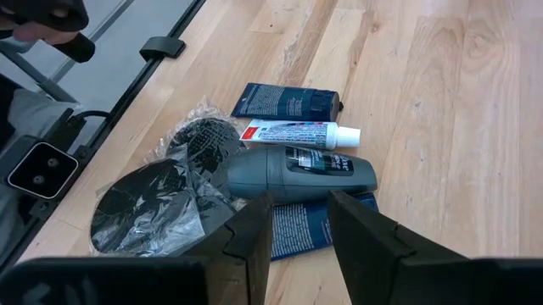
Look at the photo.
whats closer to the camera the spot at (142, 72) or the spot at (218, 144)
The spot at (218, 144).
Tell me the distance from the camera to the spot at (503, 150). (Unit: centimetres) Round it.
21 cm.
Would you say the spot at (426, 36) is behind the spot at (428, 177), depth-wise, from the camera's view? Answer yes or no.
Yes.
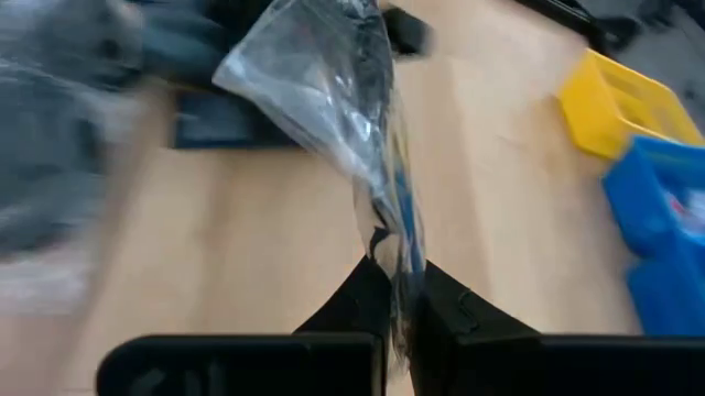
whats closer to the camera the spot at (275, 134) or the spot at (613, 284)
The spot at (275, 134).
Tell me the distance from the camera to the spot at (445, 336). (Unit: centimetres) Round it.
6 cm.
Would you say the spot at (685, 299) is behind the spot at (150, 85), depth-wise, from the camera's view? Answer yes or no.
Yes.
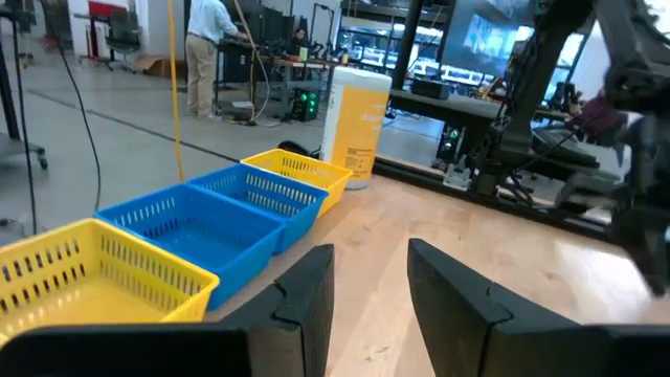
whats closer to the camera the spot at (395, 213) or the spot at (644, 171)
The spot at (644, 171).
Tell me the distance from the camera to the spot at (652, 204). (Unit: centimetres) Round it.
32 cm.
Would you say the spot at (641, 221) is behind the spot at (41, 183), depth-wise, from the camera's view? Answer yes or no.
No.
